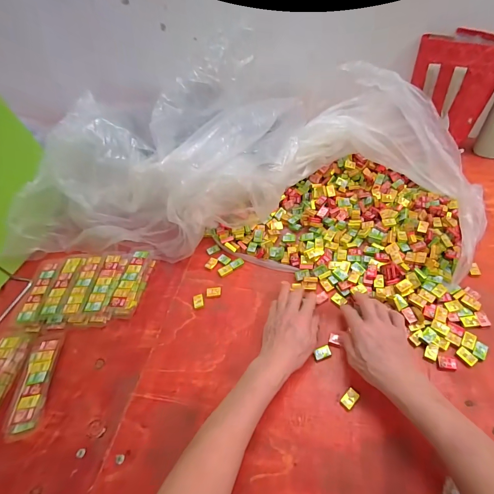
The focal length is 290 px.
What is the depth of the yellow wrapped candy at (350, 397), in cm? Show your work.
Opposite edges: (356, 390), (343, 407)
True size ≈ 2.9 cm
Size in pixels = sqrt((356 - 343)^2 + (407 - 390)^2) = 21 px
Distance from the camera = focal length * true size / size in pixels = 290 * 2.9 / 21 = 40.0 cm
